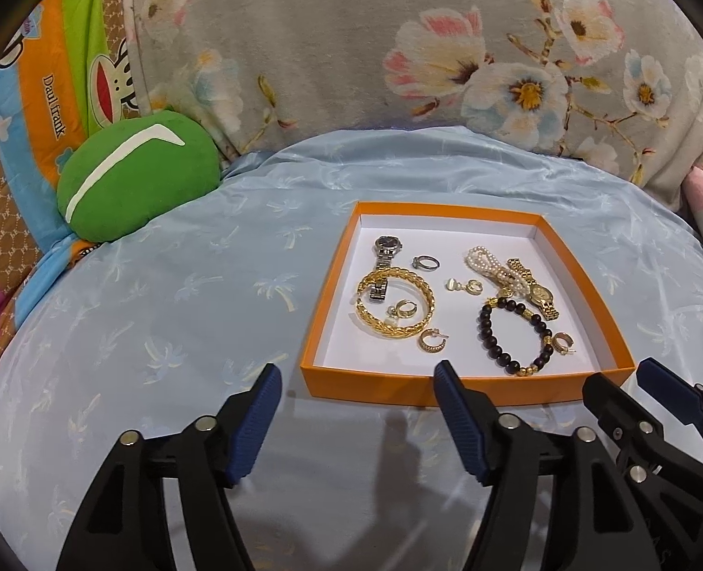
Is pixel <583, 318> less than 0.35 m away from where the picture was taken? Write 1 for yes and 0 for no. 1
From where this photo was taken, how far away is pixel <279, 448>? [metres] 0.129 m
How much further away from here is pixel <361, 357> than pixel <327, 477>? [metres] 0.060 m
